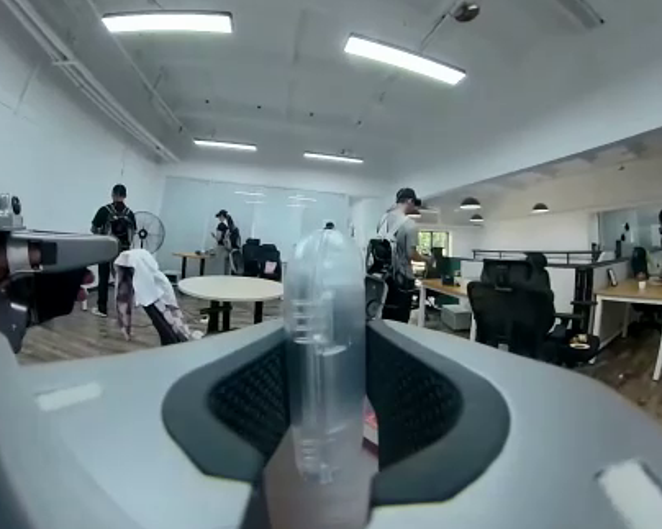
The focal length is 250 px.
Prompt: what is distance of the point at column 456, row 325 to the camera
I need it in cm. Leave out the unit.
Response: 320

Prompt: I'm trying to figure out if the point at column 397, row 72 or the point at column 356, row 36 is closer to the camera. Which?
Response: point at column 356, row 36

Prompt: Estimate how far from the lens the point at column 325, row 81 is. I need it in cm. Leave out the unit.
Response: 314

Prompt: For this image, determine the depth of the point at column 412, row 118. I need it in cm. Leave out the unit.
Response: 407

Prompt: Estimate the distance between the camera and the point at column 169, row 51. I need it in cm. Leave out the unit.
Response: 232

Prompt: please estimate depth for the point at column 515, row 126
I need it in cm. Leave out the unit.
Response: 233

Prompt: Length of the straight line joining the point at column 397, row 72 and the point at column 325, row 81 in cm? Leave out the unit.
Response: 114

